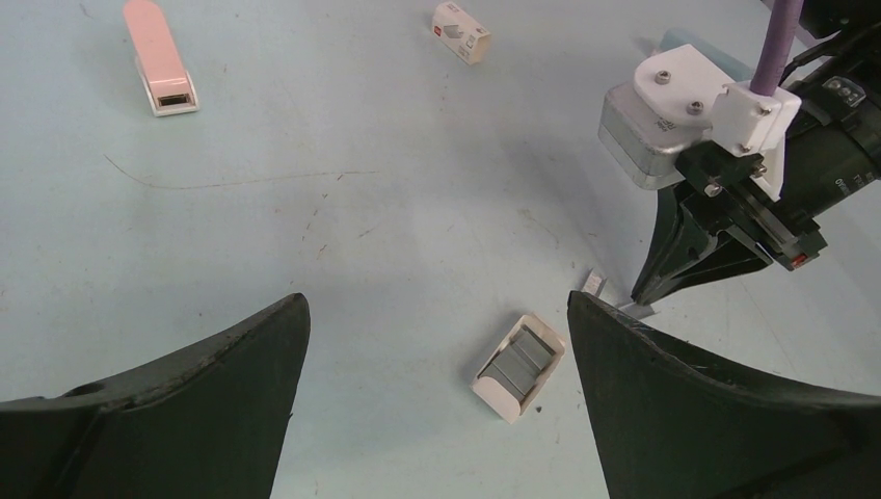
- The pink stapler: still ahead of the fingertips after they advance 38 cm in the direction they face?
- no
- To get my fingers lined up with the pink stapler, which way and how far do I move sideways?
- left by 16.9 cm
